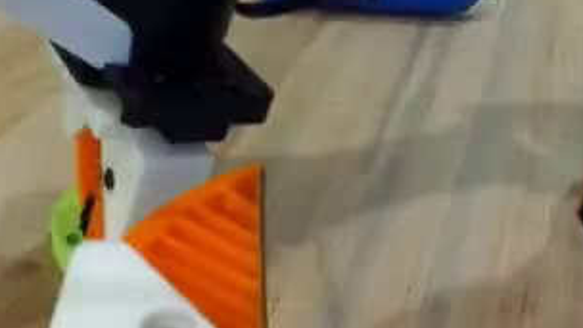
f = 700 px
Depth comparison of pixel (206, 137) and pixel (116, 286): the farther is pixel (206, 137).
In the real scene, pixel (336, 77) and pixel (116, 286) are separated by 43.4 centimeters, point to point.
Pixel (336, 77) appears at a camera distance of 55.5 centimeters.
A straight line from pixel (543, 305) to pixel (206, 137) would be 22.4 centimeters long.
